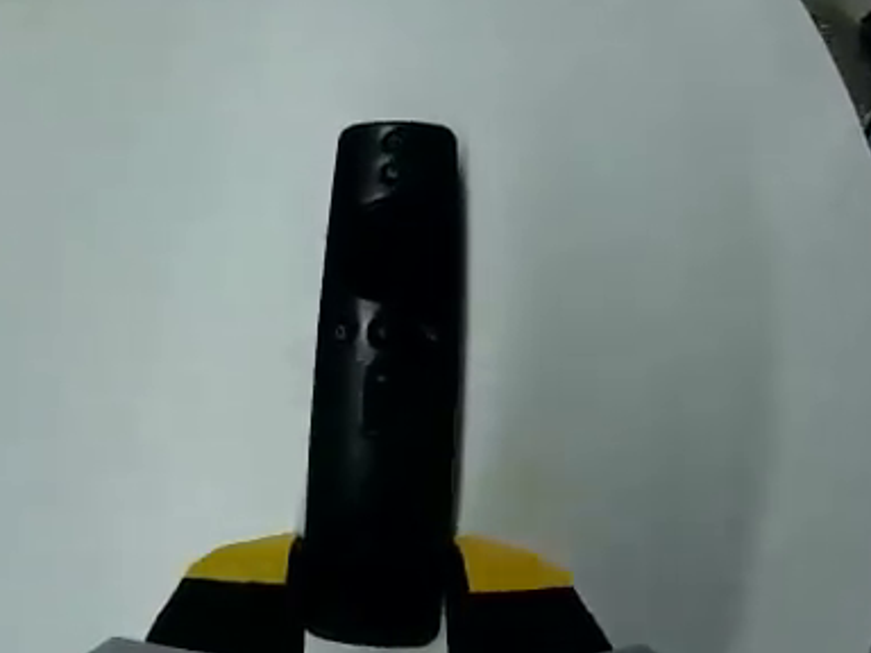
- I want to know how far the long black remote control at (x=373, y=552) is from the camera.
- It's 0.10 metres away.
- I'm about to grab the long black remote control at (x=373, y=552). How wide is it?
- I'd estimate 0.03 metres.
